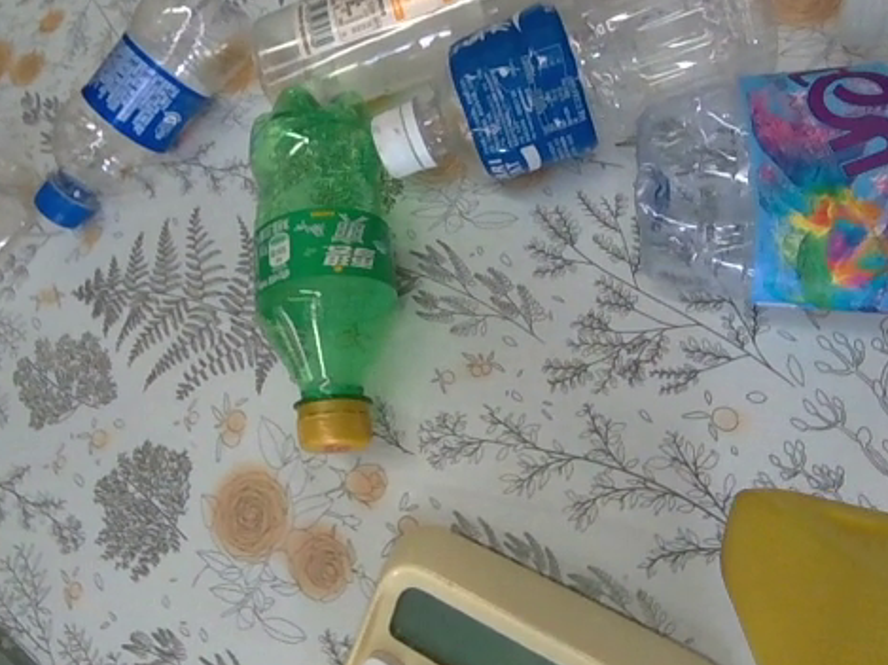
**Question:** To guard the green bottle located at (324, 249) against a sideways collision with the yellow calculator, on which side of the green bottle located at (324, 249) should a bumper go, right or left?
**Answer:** Right

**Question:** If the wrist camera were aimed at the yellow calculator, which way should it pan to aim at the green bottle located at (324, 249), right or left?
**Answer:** Left

